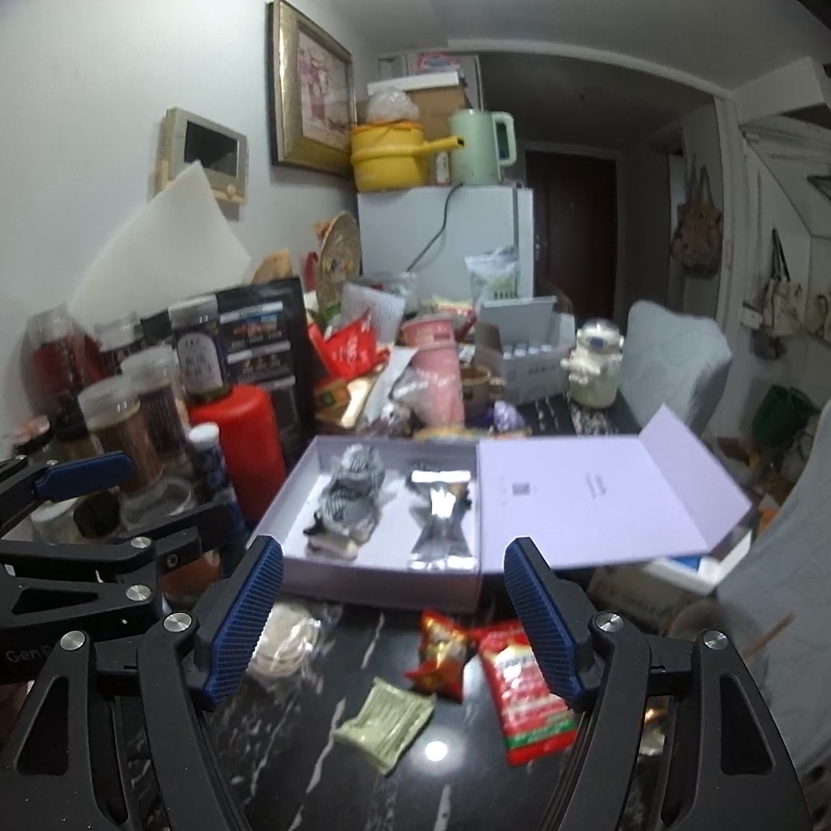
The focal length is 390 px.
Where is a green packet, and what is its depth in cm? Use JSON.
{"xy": [393, 716], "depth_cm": 24.1}
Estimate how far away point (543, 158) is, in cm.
287.6
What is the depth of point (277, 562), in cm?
11.5
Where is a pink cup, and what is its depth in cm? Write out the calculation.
Pixel: (425, 330)
Opposite edges: (401, 333), (452, 328)
Apparent span = √((452 - 401)² + (333 - 328)²) = 51 px
Real span ≈ 8.0 cm
Depth = focal length × real span / apparent span = 390 × 8.0 / 51 = 61.2 cm
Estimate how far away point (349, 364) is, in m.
0.636
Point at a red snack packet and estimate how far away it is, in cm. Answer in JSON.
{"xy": [446, 647], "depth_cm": 27.6}
